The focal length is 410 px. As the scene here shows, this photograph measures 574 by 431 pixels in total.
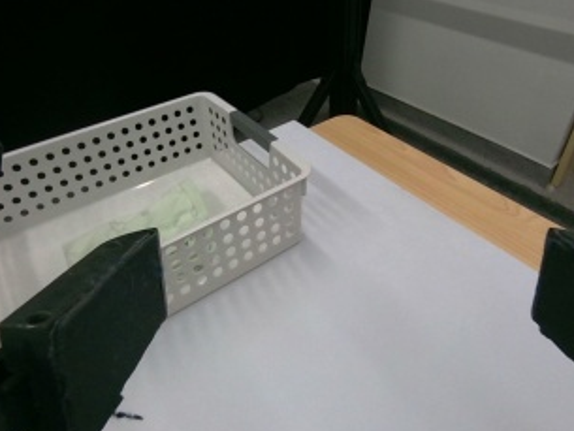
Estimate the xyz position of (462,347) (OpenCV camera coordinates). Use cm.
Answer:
(13.1, 9.8, 29.6)

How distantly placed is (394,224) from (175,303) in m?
0.21

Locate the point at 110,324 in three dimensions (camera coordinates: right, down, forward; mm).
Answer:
(-31, 19, 73)

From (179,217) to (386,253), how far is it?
201 millimetres

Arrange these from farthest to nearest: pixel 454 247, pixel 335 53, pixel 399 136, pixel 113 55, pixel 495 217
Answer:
pixel 399 136 > pixel 335 53 > pixel 113 55 > pixel 495 217 > pixel 454 247

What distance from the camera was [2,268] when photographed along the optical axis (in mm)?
399

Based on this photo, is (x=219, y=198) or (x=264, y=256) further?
(x=219, y=198)

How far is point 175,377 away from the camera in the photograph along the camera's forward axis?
30.2 centimetres

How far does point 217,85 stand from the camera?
4.335 feet

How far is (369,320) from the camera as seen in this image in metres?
0.32

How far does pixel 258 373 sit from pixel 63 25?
0.96 meters

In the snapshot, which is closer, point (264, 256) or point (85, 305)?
point (85, 305)

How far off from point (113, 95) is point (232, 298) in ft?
3.17

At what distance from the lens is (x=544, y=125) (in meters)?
1.25

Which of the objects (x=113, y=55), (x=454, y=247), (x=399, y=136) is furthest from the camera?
(x=399, y=136)

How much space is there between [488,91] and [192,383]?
140.2cm

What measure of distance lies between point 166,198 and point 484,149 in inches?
52.45

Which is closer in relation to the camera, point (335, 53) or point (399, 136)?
point (335, 53)

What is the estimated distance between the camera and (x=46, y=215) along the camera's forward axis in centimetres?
43.7

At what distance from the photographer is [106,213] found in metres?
0.45

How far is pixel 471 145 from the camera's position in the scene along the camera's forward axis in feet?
4.82

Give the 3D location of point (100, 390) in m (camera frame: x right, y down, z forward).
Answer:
(-0.031, 0.030, 0.070)

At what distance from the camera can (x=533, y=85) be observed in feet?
4.00
